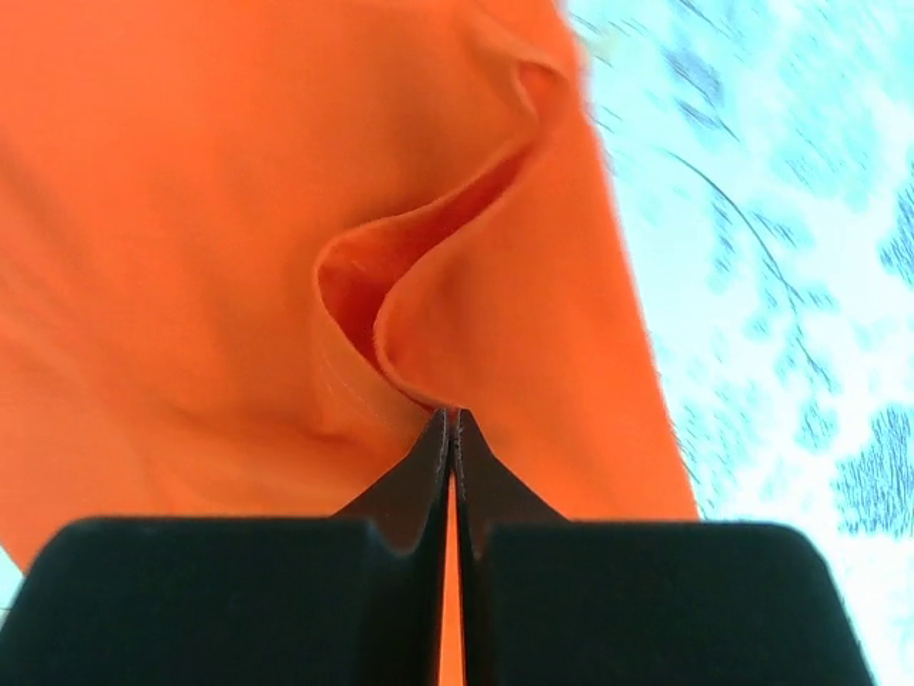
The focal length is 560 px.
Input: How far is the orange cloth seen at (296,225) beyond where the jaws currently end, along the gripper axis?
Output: Roughly 5.5 cm.
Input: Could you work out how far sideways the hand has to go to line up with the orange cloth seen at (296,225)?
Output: That's 4.7 cm left.
